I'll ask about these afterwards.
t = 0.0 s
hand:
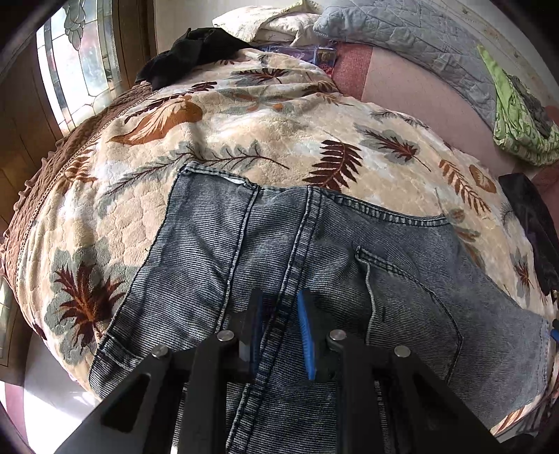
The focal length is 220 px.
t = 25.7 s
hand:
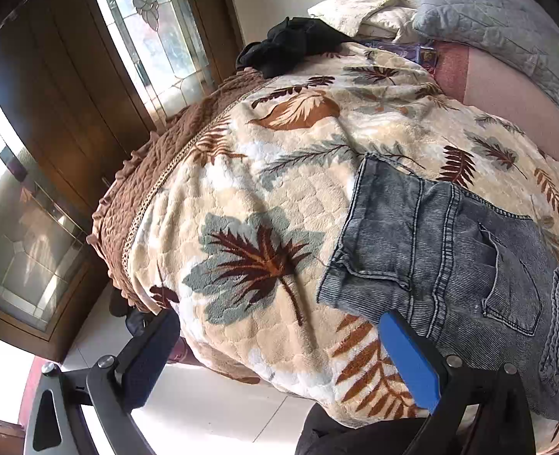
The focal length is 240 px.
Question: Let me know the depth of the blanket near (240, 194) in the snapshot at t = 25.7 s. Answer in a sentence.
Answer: From the look of it, the blanket near (240, 194) in the snapshot at t = 25.7 s is 26.6 cm from the camera.

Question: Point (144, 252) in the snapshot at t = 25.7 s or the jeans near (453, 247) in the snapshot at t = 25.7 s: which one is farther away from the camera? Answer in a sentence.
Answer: Between point (144, 252) in the snapshot at t = 25.7 s and the jeans near (453, 247) in the snapshot at t = 25.7 s, the one lying at greater depth is point (144, 252) in the snapshot at t = 25.7 s.

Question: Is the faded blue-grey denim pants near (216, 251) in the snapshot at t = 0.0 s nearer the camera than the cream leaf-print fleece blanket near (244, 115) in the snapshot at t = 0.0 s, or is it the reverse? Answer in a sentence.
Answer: In the comparison between the faded blue-grey denim pants near (216, 251) in the snapshot at t = 0.0 s and the cream leaf-print fleece blanket near (244, 115) in the snapshot at t = 0.0 s, the closer to the camera is the faded blue-grey denim pants.

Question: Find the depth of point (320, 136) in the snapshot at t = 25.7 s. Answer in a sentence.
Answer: In camera coordinates, point (320, 136) in the snapshot at t = 25.7 s has a depth of 33.0 cm.

